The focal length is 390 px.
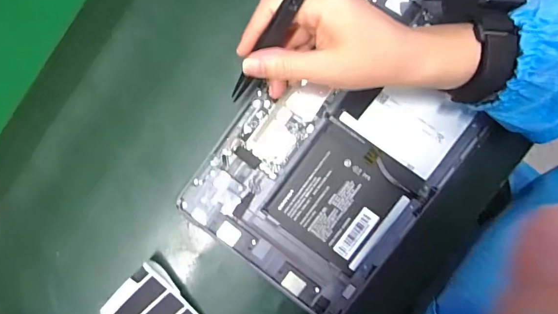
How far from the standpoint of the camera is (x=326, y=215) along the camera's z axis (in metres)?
0.328

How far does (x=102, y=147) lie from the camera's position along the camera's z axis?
1.131 feet

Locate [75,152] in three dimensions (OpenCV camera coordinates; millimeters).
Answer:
(-189, -4, 342)

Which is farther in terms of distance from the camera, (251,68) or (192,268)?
(192,268)

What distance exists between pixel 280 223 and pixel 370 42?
0.535 feet

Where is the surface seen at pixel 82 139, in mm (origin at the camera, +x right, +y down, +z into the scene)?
(-182, -16, 341)

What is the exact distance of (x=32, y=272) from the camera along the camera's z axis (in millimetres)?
356

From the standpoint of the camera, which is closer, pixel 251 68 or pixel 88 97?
pixel 251 68

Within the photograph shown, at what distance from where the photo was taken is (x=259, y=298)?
353 mm

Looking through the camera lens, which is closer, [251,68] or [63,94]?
[251,68]

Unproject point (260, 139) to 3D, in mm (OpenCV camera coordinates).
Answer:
(-16, -15, 327)

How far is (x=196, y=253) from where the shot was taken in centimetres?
35.7

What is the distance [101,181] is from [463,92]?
30.7 cm

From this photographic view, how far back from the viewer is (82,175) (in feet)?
1.131

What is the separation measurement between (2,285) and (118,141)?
0.185 m

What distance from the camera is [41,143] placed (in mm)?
341

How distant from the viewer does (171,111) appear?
35.2 cm

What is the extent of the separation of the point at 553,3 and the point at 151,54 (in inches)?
11.99

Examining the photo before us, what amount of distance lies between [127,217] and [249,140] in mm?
138

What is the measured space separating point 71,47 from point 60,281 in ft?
0.729

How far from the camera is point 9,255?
0.353m
